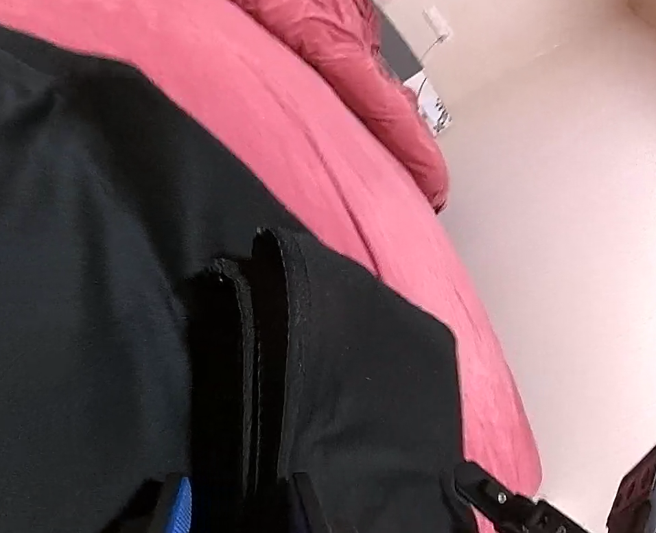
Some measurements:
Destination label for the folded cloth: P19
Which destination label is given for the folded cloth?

The destination label given for the folded cloth is P19.

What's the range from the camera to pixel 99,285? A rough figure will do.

0.14 m.

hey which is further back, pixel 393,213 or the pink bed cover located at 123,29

pixel 393,213

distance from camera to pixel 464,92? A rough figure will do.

Approximately 2.90 m.

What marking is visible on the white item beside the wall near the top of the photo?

The white item bears dark, irregular markings.

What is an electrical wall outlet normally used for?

It is normally used to supply electrical power to devices that are plugged into it.

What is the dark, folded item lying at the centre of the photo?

It is a piece of black fabric with stitched edges, possibly a garment.

